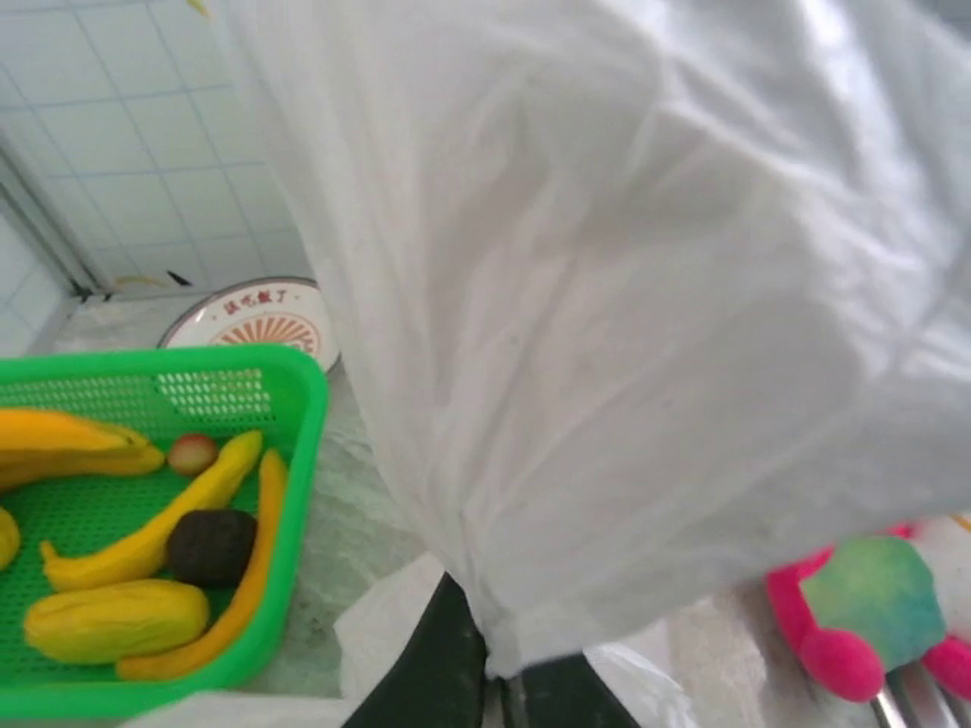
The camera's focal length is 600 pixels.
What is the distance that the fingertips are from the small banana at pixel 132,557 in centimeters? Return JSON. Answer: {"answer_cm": 42.7}
